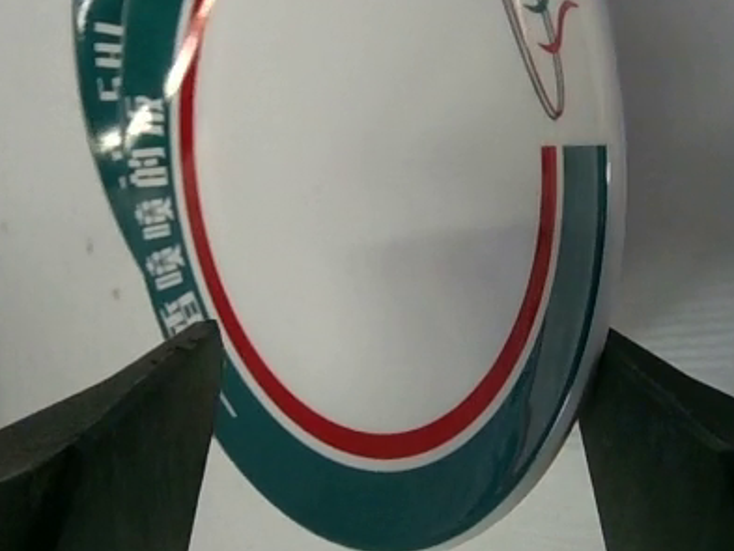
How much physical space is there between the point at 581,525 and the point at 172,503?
0.461 feet

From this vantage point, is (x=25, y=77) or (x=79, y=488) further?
(x=25, y=77)

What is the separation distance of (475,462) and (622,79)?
96 millimetres

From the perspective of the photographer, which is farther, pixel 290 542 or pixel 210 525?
pixel 210 525

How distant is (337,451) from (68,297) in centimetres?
23.1

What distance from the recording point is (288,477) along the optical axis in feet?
0.727

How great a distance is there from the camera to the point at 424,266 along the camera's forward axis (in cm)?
20.0

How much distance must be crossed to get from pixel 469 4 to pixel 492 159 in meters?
0.037

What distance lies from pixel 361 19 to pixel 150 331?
0.664ft

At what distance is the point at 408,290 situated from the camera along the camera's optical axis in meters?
0.205

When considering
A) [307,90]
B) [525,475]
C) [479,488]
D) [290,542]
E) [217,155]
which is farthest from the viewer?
[290,542]

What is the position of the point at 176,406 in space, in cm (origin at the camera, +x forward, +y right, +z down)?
(12.2, -3.1, 2.1)

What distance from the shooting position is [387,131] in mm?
200

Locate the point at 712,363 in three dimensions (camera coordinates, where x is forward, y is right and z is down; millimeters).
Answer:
(177, 85, 21)

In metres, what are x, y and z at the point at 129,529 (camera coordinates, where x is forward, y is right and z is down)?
(0.103, -0.032, 0.034)

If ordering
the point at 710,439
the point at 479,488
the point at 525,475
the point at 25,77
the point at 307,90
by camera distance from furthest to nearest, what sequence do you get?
the point at 25,77 → the point at 307,90 → the point at 479,488 → the point at 525,475 → the point at 710,439

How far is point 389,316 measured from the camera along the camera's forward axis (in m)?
0.210

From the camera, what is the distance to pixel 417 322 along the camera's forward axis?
202 mm

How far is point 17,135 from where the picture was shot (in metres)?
0.375

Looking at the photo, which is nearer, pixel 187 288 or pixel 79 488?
pixel 79 488

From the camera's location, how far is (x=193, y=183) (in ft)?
0.835

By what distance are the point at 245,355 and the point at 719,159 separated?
0.156 m

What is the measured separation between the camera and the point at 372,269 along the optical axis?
0.701ft
